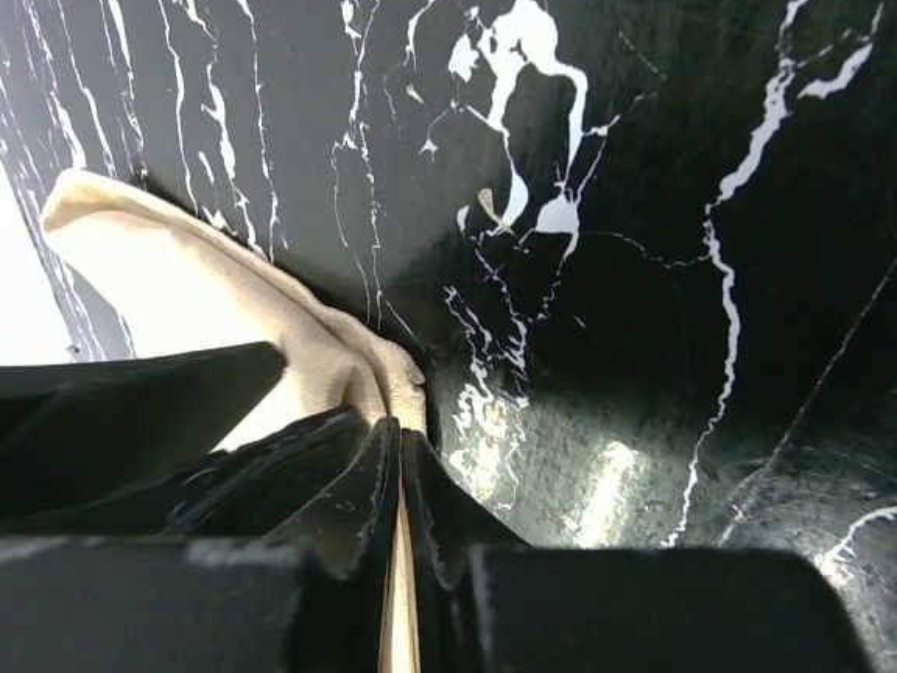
Figure out whether the large plain beige woven napkin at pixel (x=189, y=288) lies left or right of the hand. left
How far past the fingertips, in the pointing direction, is the large plain beige woven napkin? approx. 3.2 inches
